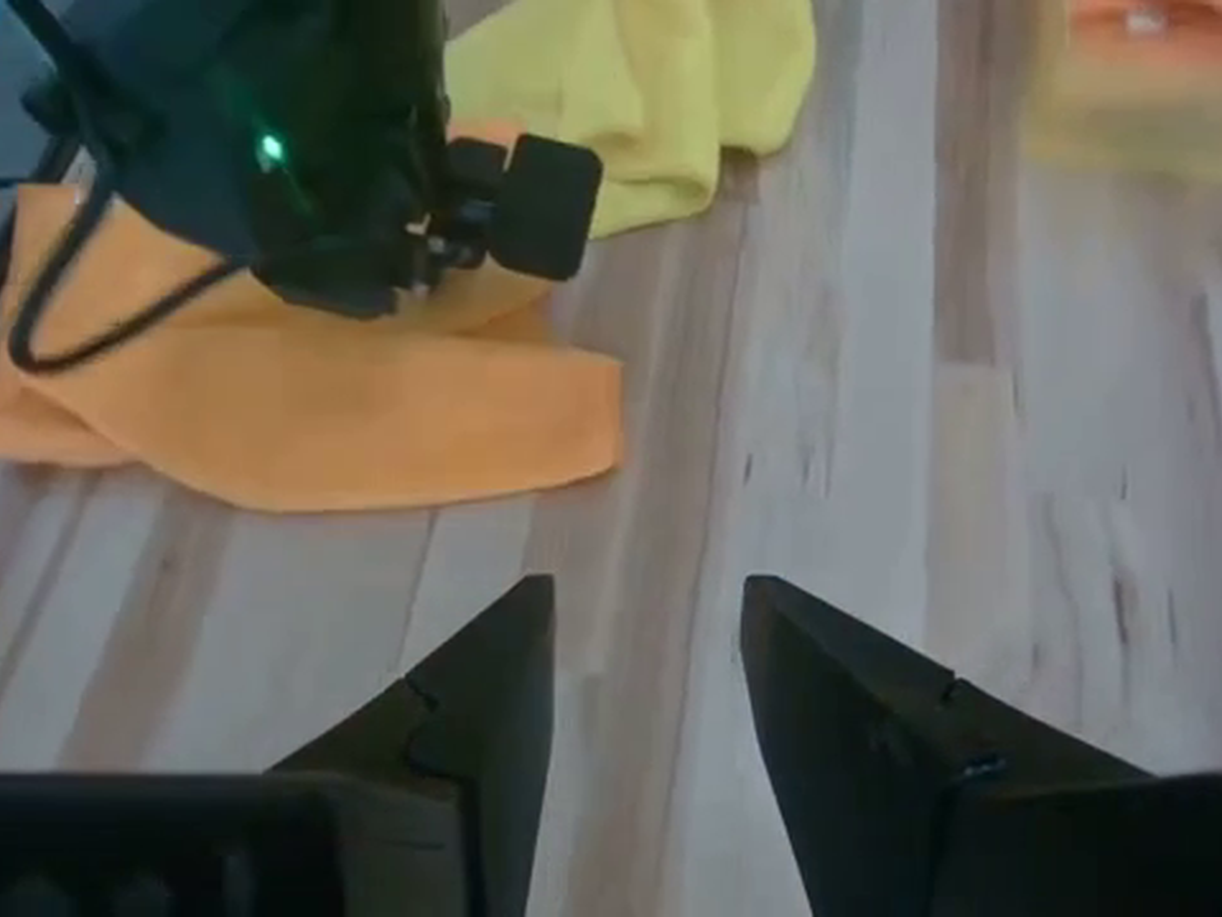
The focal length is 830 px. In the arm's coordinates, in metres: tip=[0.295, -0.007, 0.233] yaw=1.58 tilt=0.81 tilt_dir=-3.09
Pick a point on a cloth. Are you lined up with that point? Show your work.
Cloth: at (660, 80)
Where the gripper would land, going straight down: (619, 777)
Offset right in the image ≈ 0.028 m
Offset up in the image ≈ 0.364 m
Image right, in the arm's axes = (cos(yaw), sin(yaw)) = (cos(1.58), sin(1.58)) = (-0.009, 1.000)
Image up, in the arm's axes = (-sin(yaw), cos(yaw)) = (-1.000, -0.009)
Move = offset right × image right + offset up × image up = 0.028 × (-0.009, 1.000) + 0.364 × (-1.000, -0.009) = (-0.364, 0.025) m
Target = tip + move = (0.295, -0.007) + (-0.364, 0.025) = (-0.069, 0.018) m
Distance to move = √((-0.364)² + 0.025²) = 0.365 m
Lined up (within 0.02 m)? 0.365 ≥ 0.02, so no
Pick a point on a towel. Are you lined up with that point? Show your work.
Towel: at (1215, 90)
Where the gripper would land, going straight down: (619, 777)
Offset right in the image ≈ 0.284 m
Offset up in the image ≈ 0.296 m
Image right, in the arm's axes = (cos(yaw), sin(yaw)) = (cos(1.58), sin(1.58)) = (-0.009, 1.000)
Image up, in the arm's axes = (-sin(yaw), cos(yaw)) = (-1.000, -0.009)
Move = offset right × image right + offset up × image up = 0.284 × (-0.009, 1.000) + 0.296 × (-1.000, -0.009) = (-0.299, 0.281) m
Target = tip + move = (0.295, -0.007) + (-0.299, 0.281) = (-0.004, 0.274) m
Distance to move = √((-0.299)² + 0.281²) = 0.410 m
Lined up (within 0.02 m)? 0.410 ≥ 0.02, so no
